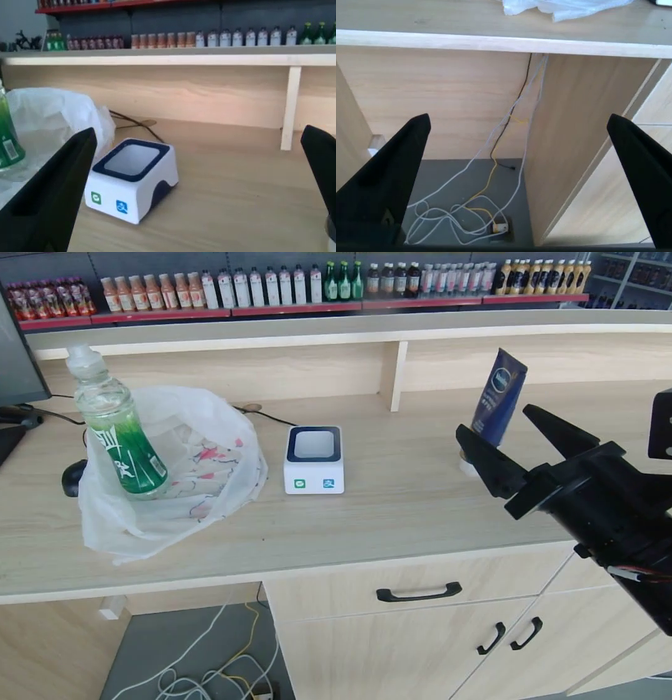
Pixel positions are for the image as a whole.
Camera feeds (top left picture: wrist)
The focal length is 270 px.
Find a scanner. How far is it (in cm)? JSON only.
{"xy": [128, 181], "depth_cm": 35.6}
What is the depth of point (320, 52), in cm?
45.7
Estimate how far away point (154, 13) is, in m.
2.14
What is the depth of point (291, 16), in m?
1.87
